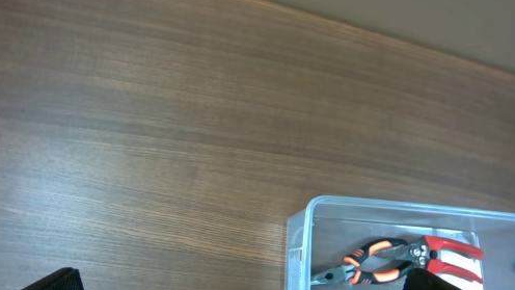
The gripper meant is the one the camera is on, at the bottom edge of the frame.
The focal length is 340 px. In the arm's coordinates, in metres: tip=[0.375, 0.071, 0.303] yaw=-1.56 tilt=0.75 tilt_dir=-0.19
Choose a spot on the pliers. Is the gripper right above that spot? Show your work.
Pliers: pixel (416, 253)
Going straight down, the gripper lands at: (195, 264)
Gap right in the picture ~ 0.284 m
Gap up in the picture ~ 0.016 m
Picture right, in the arm's axes = (cos(yaw), sin(yaw)) = (cos(-1.56), sin(-1.56)) = (0.011, -1.000)
Picture up, in the arm's axes = (-sin(yaw), cos(yaw)) = (1.000, 0.011)
Move = gap right * picture right + gap up * picture up = 0.284 * (0.011, -1.000) + 0.016 * (1.000, 0.011) = (0.019, -0.284) m
Goal = tip + move = (0.375, 0.071) + (0.019, -0.284) = (0.394, -0.213) m
Length of the move = sqrt(0.019**2 + (-0.284)**2) = 0.285 m
Lined up (within 0.02 m)? 0.285 >= 0.02, so no
